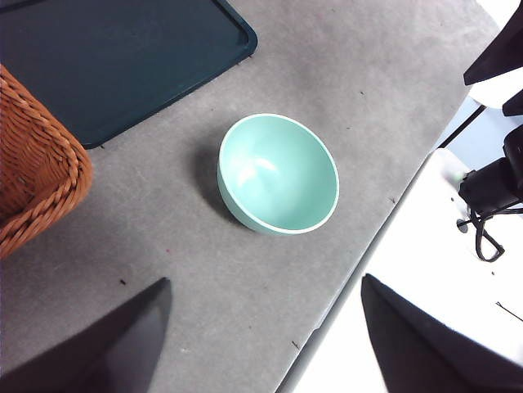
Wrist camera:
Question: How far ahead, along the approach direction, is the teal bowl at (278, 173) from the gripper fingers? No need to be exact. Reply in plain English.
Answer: Roughly 27 cm.

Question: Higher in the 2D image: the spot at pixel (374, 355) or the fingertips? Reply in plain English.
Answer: The fingertips are higher in the 2D image.

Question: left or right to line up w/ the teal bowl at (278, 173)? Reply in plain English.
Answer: I'd say right.

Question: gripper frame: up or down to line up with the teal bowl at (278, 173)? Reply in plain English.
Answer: Move the gripper down.

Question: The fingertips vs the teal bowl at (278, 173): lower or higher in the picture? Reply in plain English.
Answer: In the picture, the fingertips appear lower than the teal bowl at (278, 173).

